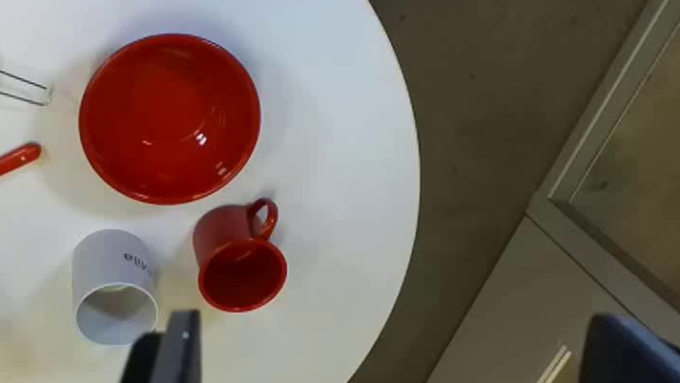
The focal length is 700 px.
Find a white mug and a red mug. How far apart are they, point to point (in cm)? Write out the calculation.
White mug: at (110, 265), depth ~ 69.3 cm
Red mug: at (241, 261), depth ~ 72.5 cm
Gap across the image ~ 13.0 cm
Depth gap = 72.5 - 69.3 = 3.2 cm
Distance = sqrt(gap across the image**2 + depth gap**2) = sqrt(13.0**2 + 3.2**2) = 13.4 cm
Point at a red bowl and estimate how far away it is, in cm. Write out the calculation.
Location: (169, 113)
Edge pixels: (79, 119), (259, 119)
Size in pixels = 259 - 79 = 180 px
Physical size ~ 16.0 cm
Distance = focal length * physical size / size in pixels = 700 * 16.0 / 180 = 62.2 cm
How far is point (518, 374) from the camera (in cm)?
140.4
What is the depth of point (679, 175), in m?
1.440
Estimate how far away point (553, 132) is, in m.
1.467
